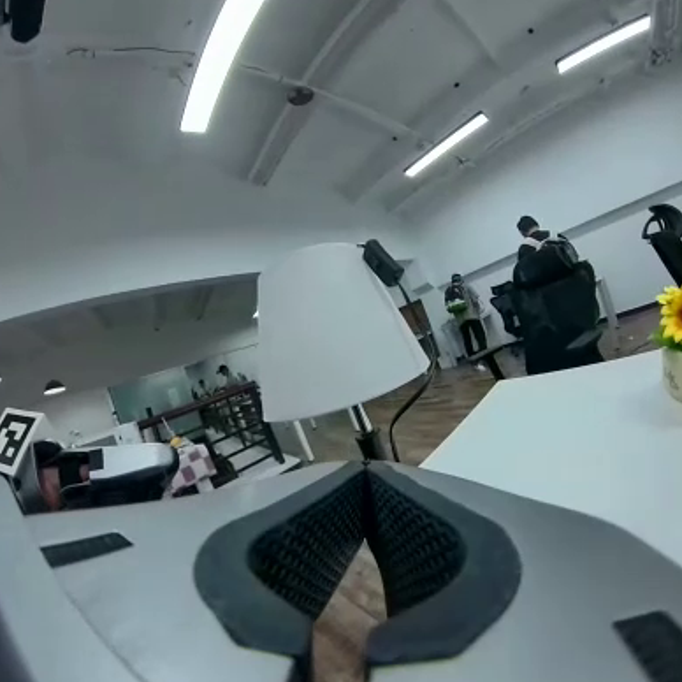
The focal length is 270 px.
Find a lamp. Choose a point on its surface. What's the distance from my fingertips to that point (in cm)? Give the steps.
Where the fingertips would meet: at (350, 461), depth ≈ 10.7 cm
Lamp: at (331, 333), depth ≈ 24.9 cm
Ahead = object depth − fingertip depth = 24.9 − 10.7 = 14.2 cm
Right of the fingertips ≈ -2.7 cm
Down from the fingertips ≈ -5.6 cm
Distance = √(ahead² + right² + down²) = √(14.2² + (-2.7)² + (-5.6)²) = 15.5 cm
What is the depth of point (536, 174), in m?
2.852
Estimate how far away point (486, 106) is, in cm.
234.5
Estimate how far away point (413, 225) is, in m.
4.430
